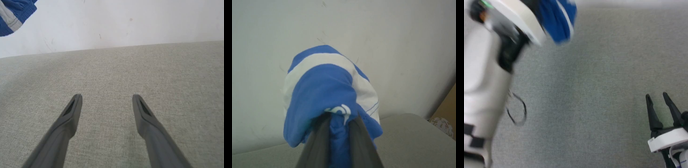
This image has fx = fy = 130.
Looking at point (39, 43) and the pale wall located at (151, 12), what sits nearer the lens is the pale wall located at (151, 12).
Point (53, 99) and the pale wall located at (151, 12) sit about 40.6 cm from each other.
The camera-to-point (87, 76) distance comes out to 25.5 cm.
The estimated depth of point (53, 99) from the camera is 21.4 cm.
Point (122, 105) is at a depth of 18.5 cm.
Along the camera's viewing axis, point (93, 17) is 47.4 cm out.
